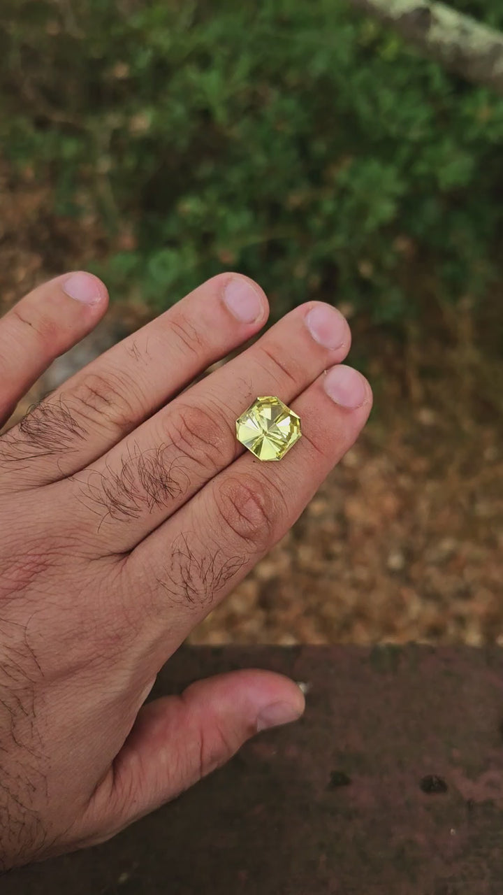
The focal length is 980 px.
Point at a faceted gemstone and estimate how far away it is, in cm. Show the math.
Pixel: (268, 428)
Opposite edges: (235, 421), (300, 435)
Size in the image = √((300 − 235)² + (435 − 421)²) = 66 px
Actual size ≈ 1.6 cm
Distance from the camera = focal length × actual size / size in the image = 980 × 1.6 / 66 = 23.8 cm
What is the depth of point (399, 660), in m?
0.242
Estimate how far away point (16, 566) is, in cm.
22.6
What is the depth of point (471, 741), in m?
0.233
